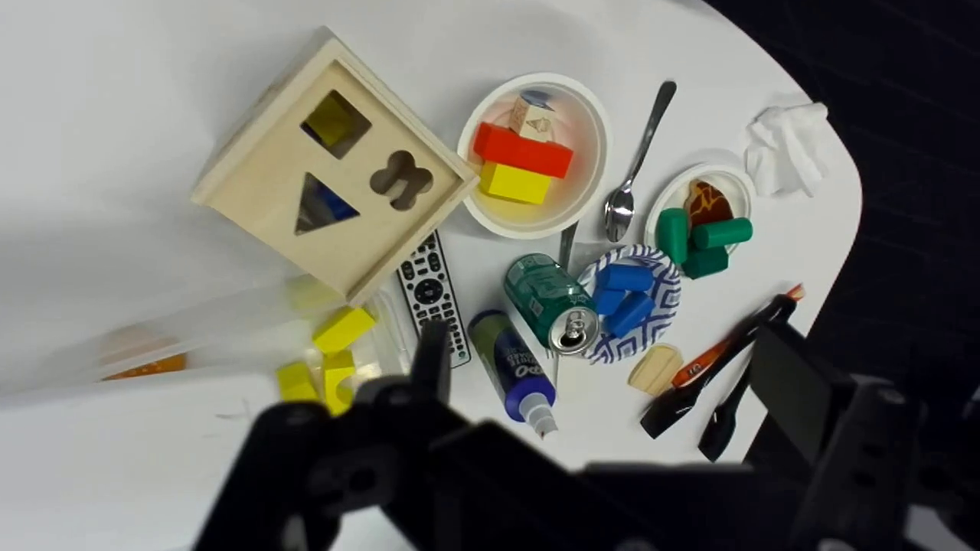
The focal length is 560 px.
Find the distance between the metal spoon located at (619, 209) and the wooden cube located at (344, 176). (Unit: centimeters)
Roughly 32.4 centimeters.
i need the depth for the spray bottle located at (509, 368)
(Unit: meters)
Estimated at 0.535 meters.
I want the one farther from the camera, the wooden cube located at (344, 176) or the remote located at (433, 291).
That's the remote.
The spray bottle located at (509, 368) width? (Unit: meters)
Best guess: 0.047 meters.
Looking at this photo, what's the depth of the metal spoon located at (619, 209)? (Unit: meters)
That's 0.604 meters.
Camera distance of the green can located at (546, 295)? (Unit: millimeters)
The depth is 538 millimeters.
